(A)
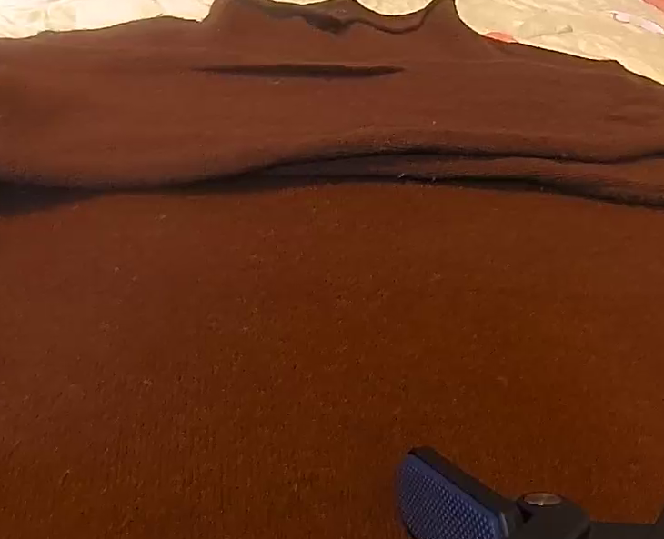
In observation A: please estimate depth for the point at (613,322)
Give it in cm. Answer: 19.6 centimetres
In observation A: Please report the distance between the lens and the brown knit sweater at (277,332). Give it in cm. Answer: 17.2 centimetres
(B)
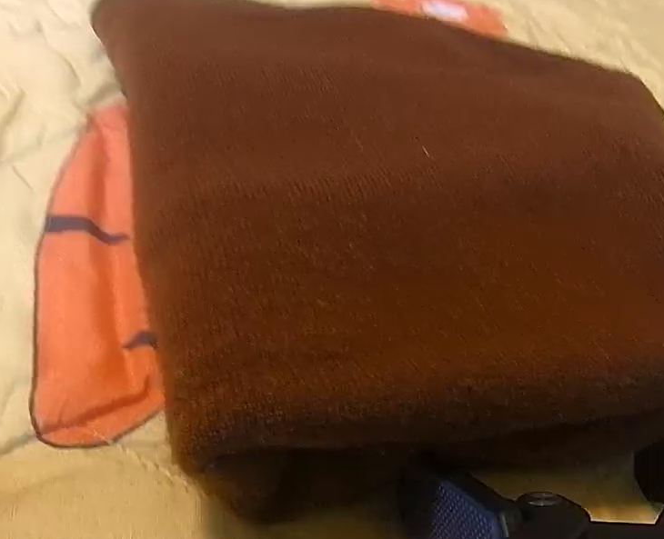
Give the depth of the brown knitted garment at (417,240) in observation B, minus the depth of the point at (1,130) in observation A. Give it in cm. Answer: -5.0 centimetres
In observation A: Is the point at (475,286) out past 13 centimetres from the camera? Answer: yes
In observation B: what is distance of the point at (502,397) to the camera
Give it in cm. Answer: 12.3 centimetres
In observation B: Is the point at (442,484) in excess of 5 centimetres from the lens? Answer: yes
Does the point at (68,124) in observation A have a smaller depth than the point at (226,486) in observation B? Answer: no
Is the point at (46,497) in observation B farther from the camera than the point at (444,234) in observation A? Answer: no
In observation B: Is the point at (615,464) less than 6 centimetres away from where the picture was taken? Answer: no
